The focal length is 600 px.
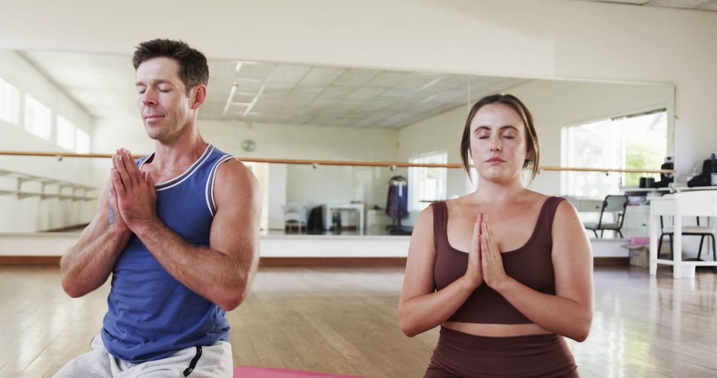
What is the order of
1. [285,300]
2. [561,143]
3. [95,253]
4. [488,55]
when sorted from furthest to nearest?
[561,143] > [488,55] > [285,300] > [95,253]

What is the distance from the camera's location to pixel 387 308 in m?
3.73

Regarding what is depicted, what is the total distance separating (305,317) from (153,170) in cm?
234

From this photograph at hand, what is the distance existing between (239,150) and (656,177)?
4.47 meters

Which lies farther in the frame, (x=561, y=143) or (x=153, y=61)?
(x=561, y=143)

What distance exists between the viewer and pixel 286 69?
579 cm

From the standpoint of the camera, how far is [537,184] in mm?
6785

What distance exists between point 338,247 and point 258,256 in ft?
16.4

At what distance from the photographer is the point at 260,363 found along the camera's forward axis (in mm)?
2414

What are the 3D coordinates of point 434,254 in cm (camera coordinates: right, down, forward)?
(16, 14, 127)

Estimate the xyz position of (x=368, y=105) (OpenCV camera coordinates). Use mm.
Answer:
(102, -886, 6426)

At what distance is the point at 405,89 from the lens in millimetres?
6258

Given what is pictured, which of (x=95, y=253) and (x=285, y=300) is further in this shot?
(x=285, y=300)

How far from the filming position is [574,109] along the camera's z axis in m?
6.63

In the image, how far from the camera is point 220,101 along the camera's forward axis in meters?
5.89

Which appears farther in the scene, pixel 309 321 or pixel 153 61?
pixel 309 321

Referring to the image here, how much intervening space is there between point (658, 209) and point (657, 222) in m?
0.20

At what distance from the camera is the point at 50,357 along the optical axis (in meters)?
2.47

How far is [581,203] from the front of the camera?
6.51 metres

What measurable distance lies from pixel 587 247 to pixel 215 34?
4911 millimetres

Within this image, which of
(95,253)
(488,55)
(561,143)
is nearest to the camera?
(95,253)

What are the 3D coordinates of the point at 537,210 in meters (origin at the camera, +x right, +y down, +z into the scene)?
(0.36, 0.04, 1.23)

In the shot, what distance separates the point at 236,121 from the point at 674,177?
471cm
